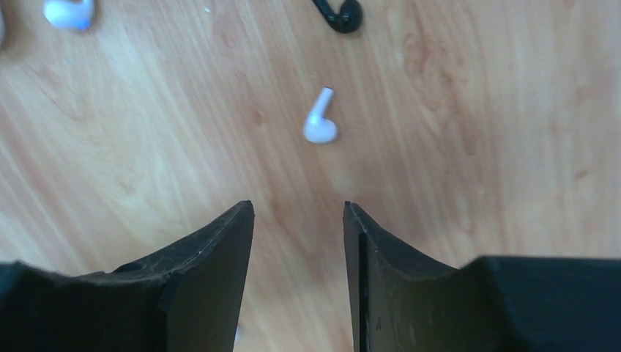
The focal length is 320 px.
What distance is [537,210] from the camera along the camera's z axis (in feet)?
0.686

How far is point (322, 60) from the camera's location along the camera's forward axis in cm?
17.9

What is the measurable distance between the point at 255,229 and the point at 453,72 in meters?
0.153

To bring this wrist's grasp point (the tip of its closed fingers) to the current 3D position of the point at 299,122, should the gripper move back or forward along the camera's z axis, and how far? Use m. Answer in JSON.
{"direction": "forward", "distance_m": 0.037}

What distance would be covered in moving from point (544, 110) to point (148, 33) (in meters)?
0.239

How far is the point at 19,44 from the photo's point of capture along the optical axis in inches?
6.64

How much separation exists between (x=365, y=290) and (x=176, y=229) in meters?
0.150

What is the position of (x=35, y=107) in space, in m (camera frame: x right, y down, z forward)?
(-0.154, -0.038, 0.176)

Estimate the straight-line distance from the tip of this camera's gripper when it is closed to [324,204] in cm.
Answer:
5.3

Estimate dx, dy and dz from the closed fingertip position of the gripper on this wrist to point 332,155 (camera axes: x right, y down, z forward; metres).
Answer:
(0.021, -0.029, 0.043)

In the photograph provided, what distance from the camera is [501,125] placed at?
19.4cm

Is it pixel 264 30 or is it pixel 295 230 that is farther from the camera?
pixel 295 230

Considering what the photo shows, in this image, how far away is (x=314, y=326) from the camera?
220 mm

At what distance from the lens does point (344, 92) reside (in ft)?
0.604

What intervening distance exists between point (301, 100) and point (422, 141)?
7.9 cm

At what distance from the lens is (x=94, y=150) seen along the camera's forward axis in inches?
7.23

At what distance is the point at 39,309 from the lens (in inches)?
1.51

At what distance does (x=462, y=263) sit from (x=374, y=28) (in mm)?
164

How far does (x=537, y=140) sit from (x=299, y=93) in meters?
0.153

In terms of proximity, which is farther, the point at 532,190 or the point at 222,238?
the point at 532,190

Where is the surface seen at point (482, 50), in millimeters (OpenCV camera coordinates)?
(103, -73, 183)

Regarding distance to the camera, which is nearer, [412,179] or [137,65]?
[137,65]

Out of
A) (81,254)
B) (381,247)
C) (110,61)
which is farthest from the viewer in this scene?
(81,254)

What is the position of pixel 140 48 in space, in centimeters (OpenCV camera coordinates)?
(-9.2, -6.9, 17.3)

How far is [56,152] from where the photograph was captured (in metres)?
0.183

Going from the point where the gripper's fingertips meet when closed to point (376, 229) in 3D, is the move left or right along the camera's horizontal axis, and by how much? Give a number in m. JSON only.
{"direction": "right", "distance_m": 0.030}

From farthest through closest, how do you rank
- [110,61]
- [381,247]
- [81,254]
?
[81,254] > [110,61] > [381,247]
